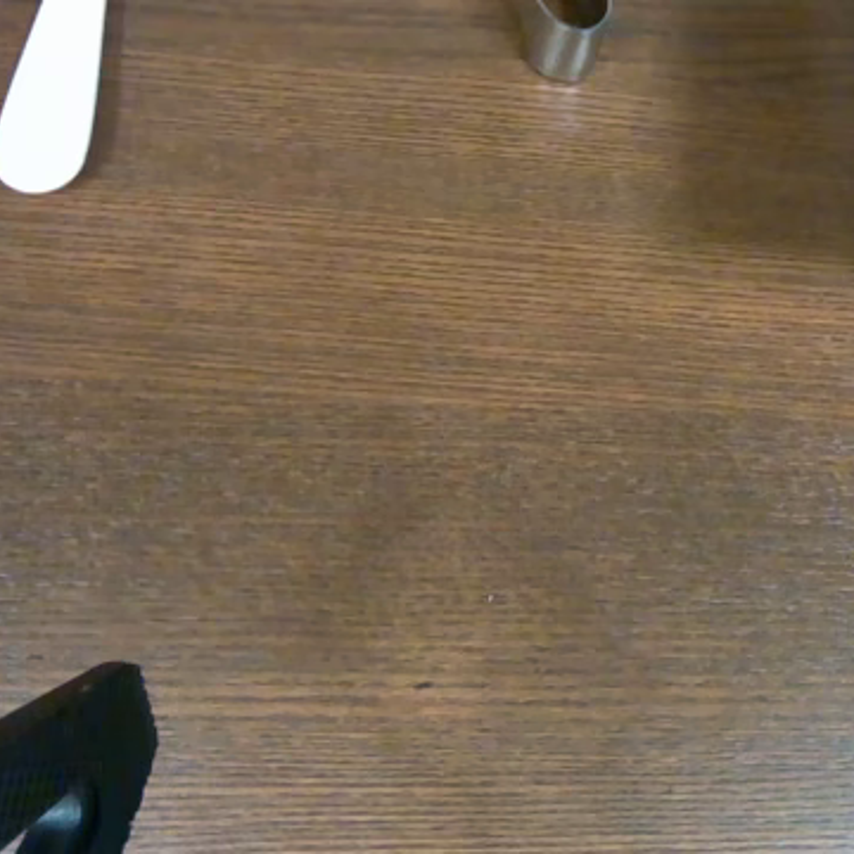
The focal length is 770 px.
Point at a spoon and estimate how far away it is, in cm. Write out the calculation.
Position in the image: (41, 138)
Edge pixels: (12, 83), (93, 103)
Size in the image = √((93 − 12)² + (103 − 83)²) = 83 px
Real size ≈ 2.1 cm
Depth = focal length × real size / size in the image = 770 × 2.1 / 83 = 19.5 cm
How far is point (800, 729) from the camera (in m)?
0.169
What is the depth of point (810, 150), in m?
0.214
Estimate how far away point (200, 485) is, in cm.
17.4
